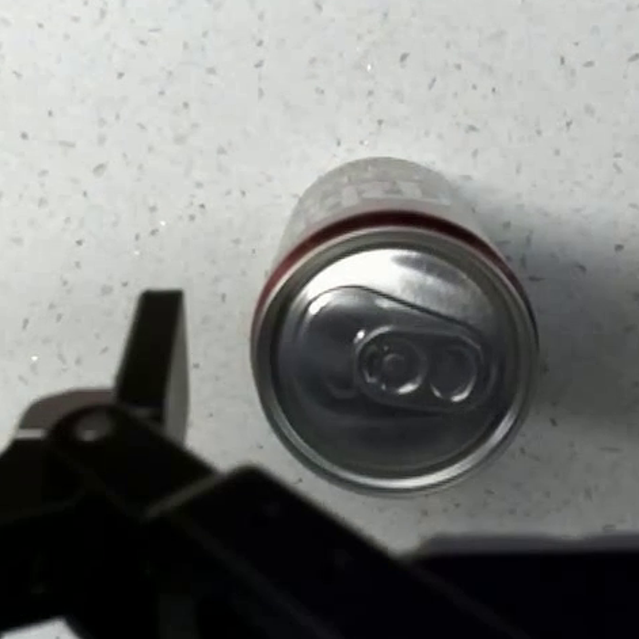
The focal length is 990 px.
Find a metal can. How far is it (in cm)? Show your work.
Pixel: (394, 320)
Endpoints: (265, 414), (498, 254)
Apparent span = √((498 - 265)² + (414 - 254)²) = 283 px
Actual span ≈ 5.5 cm
Distance from the camera = focal length × actual span / apparent span = 990 × 5.5 / 283 = 19.2 cm
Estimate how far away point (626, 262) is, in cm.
28.2
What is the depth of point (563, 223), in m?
0.282
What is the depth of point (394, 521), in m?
0.302
